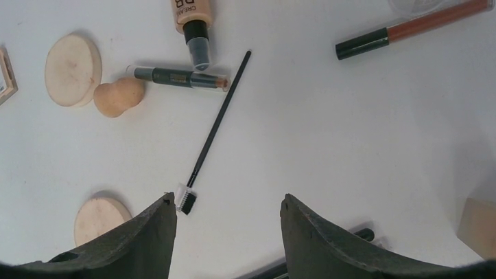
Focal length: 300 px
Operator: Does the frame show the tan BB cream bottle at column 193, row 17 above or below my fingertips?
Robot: Above.
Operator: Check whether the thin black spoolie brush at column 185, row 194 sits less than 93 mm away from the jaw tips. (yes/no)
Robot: No.
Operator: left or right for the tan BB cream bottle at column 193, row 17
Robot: left
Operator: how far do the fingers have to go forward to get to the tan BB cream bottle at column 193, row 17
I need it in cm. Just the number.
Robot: 19.6
